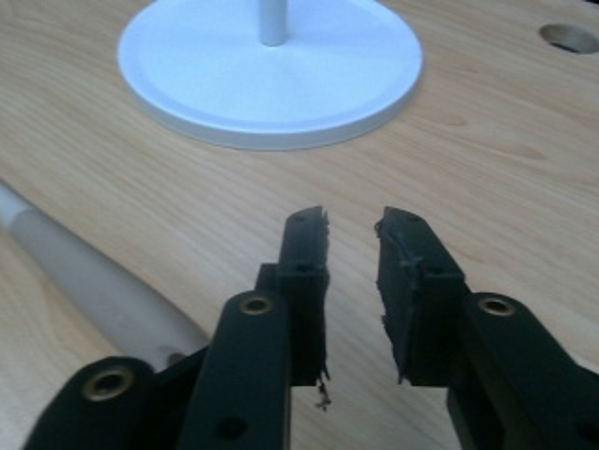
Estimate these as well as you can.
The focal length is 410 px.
Seen from the camera, which is farther off, pixel (399,57) or pixel (311,310)? Tell me briefly.
=> Pixel (399,57), by depth.
Along the viewing direction, how far away is the spatula handle at (57,261)? Give it in millimeters. Answer in a sentence.
=> The camera is 178 millimetres from the spatula handle at (57,261).
What is the depth value of pixel (122,192)? Give it in millimeters. Answer in a sentence.
=> That's 211 millimetres.
What's the depth to pixel (440,321)? Give it in millimeters. Tell me briefly.
=> Roughly 77 millimetres from the viewpoint.
